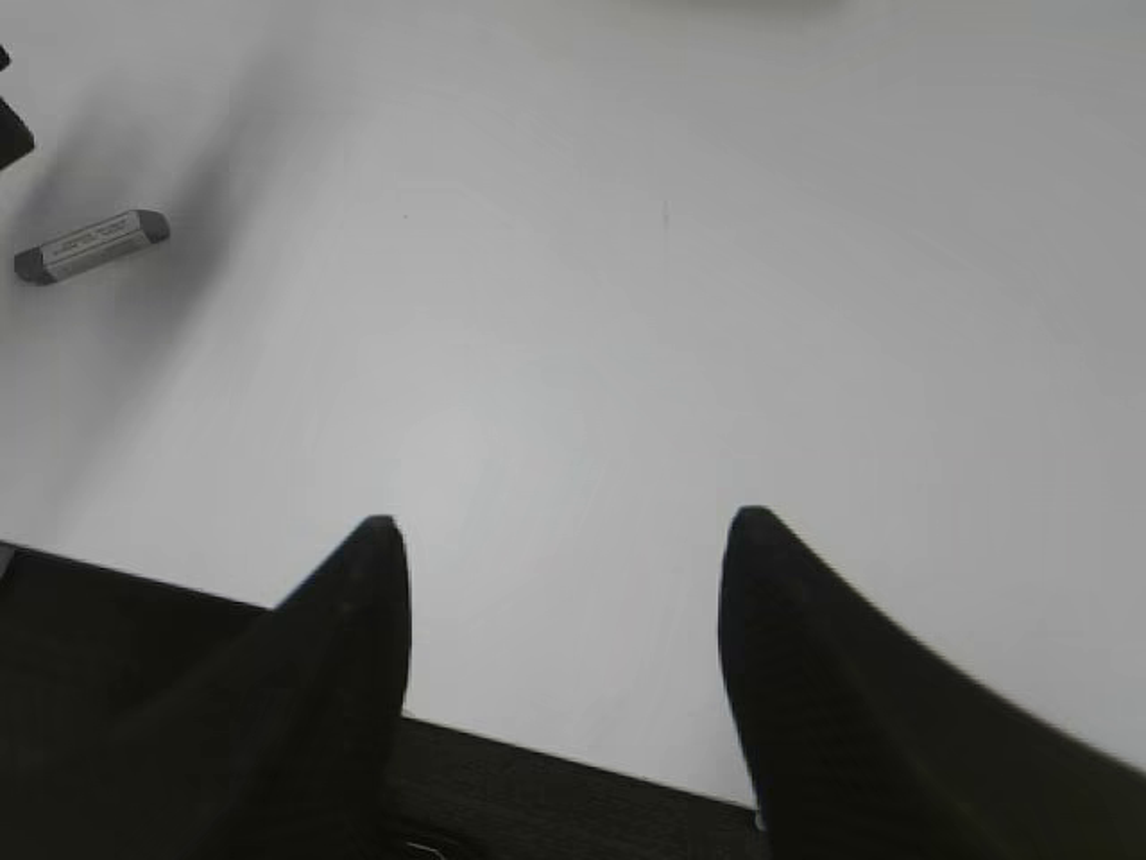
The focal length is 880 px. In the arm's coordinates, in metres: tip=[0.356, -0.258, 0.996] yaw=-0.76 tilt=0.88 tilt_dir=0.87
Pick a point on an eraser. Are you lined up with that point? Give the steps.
Eraser: at (85, 249)
Going straight down, the gripper lands at: (603, 730)
Error right in the picture: about -0.229 m
Error up in the picture: about 0.209 m
Picture right, in the arm's axes = (cos(yaw), sin(yaw)) = (cos(-0.76), sin(-0.76)) = (0.725, -0.689)
Picture up, in the arm's axes = (-sin(yaw), cos(yaw)) = (0.689, 0.725)
Move = error right * picture right + error up * picture up = -0.229 * (0.725, -0.689) + 0.209 * (0.689, 0.725) = (-0.022, 0.309) m
New position = tip + move = (0.356, -0.258) + (-0.022, 0.309) = (0.334, 0.051) m
Length of the move = sqrt((-0.022)^2 + 0.309^2) = 0.310 m
Lined up (within 0.02 m)? 0.310 >= 0.02, so no
